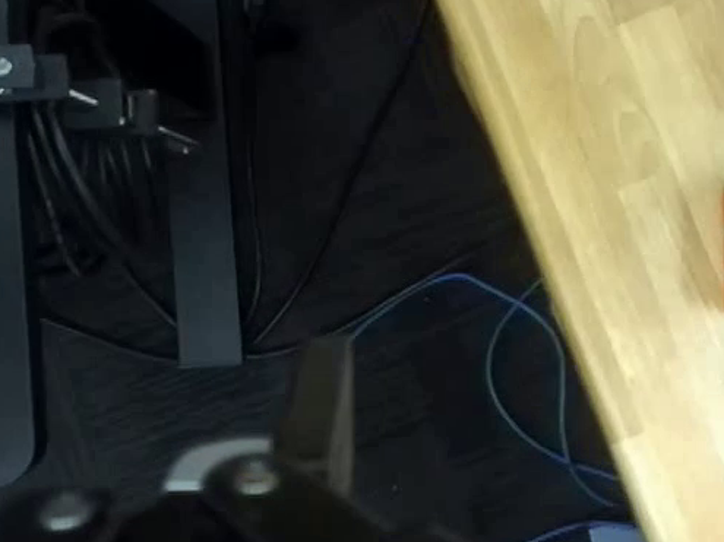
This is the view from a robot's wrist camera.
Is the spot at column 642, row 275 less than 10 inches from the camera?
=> No
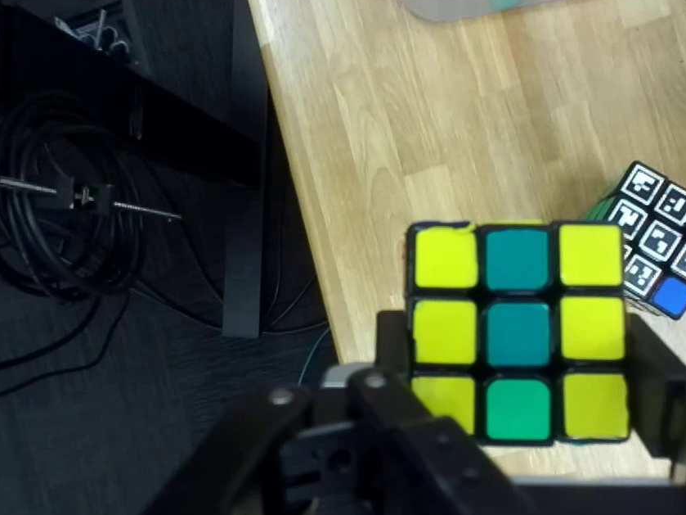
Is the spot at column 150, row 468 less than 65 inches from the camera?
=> Yes
